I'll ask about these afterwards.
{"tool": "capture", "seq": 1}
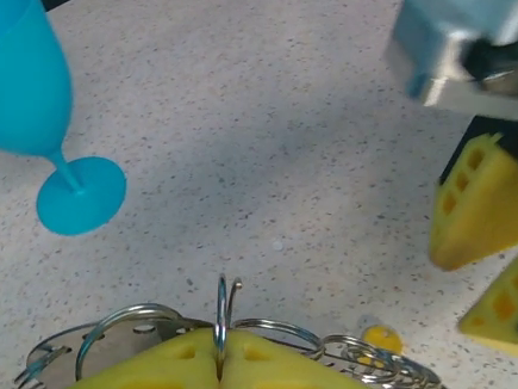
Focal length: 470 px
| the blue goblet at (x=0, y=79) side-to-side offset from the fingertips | Left by 11.3 centimeters |
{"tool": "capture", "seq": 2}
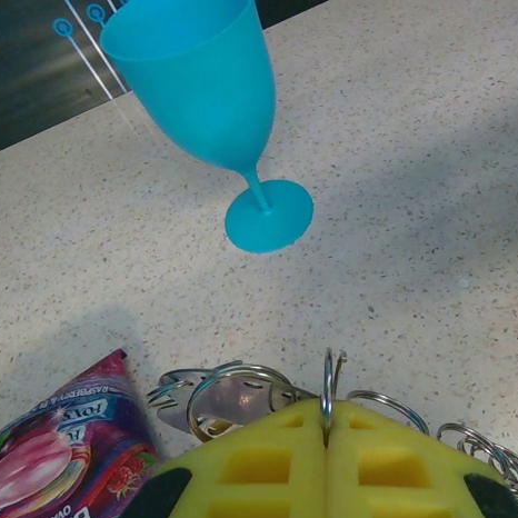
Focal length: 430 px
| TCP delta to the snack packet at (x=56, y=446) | Left by 15.9 centimeters, down by 13.6 centimeters, forward by 10.6 centimeters |
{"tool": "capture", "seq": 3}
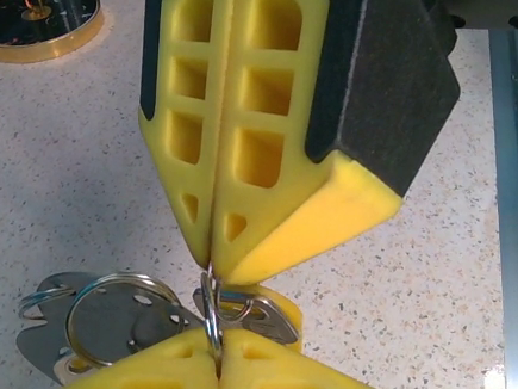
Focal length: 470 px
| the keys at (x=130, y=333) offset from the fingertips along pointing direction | 1.9 centimeters |
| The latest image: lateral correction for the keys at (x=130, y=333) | Left |
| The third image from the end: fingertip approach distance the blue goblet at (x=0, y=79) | 16.3 centimeters |
